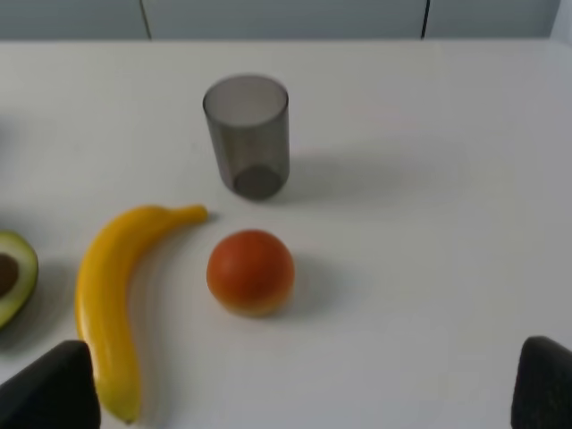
Quick one: depth of point (x=418, y=357)? Tell me briefly.
Around 39.9 cm.
which is nearer, point (x=290, y=30) or point (x=327, y=409)
Tell me briefly.
Should be point (x=327, y=409).
Depth reading at point (x=484, y=410)? Answer in a sentence.
It's about 37.5 cm away.
Any idea how far point (x=185, y=215) is from point (x=290, y=30)? Tell me briefly.
Around 44.7 cm.
Camera distance of point (x=465, y=261)? Tell me briefly.
45.1 cm.
how much further back is point (x=378, y=140) compared to point (x=185, y=215)
Answer in a sentence.
It's 7.4 cm deeper.
